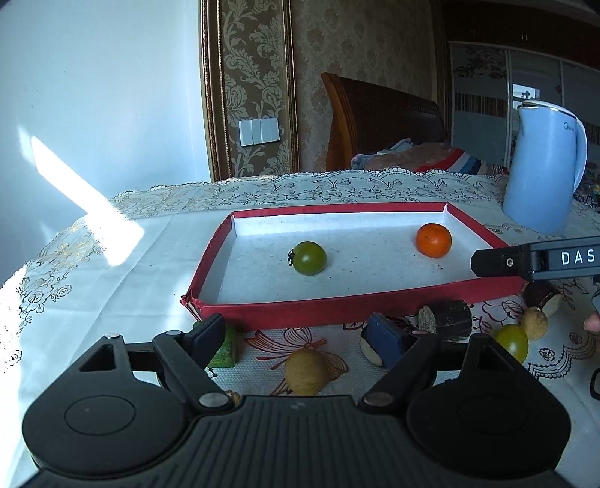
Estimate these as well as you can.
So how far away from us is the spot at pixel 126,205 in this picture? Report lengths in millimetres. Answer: Approx. 560 millimetres
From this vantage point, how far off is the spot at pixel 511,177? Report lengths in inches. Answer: Approx. 15.9 inches
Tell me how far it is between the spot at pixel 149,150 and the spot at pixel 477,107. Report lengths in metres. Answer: Approx. 3.595 metres
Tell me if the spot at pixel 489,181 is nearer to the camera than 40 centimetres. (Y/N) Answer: N
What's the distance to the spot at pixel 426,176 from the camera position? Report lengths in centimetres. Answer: Approx. 62.6 centimetres
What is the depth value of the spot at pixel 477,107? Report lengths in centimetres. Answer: Approx. 262.4 centimetres
